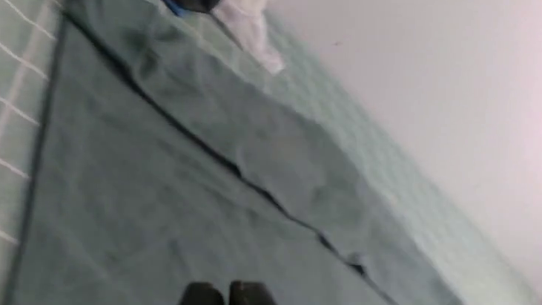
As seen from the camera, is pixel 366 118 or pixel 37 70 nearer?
pixel 37 70

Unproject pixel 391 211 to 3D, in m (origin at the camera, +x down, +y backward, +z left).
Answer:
(0.067, -0.761, -0.134)

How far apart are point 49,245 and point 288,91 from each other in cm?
43.4

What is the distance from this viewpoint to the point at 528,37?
0.86 m

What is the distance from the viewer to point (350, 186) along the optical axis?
68.2 centimetres

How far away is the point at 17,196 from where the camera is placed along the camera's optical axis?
0.989 feet

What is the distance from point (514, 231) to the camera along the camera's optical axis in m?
1.10

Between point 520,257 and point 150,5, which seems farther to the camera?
point 520,257

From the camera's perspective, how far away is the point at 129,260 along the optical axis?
342mm

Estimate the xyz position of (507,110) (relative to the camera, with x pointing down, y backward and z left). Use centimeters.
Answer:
(-5.6, -93.8, -31.8)

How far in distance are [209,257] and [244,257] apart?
3.9 cm

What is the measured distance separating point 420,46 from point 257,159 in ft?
1.36

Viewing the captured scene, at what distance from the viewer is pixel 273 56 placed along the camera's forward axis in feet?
2.30

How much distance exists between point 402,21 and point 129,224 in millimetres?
574

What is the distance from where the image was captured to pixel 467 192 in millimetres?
1043

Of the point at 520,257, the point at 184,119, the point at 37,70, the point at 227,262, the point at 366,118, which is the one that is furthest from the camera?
the point at 520,257

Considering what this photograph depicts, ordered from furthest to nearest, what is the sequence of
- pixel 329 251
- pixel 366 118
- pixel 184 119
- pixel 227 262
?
pixel 366 118 > pixel 329 251 > pixel 184 119 > pixel 227 262

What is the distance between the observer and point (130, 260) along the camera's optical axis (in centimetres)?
34.2

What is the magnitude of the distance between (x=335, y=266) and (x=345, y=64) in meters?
0.39

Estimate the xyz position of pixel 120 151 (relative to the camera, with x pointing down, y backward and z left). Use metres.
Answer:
(-0.001, -0.388, 0.089)

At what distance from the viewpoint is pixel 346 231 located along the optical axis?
59.8 centimetres

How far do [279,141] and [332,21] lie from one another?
29.5cm

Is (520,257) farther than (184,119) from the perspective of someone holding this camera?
Yes
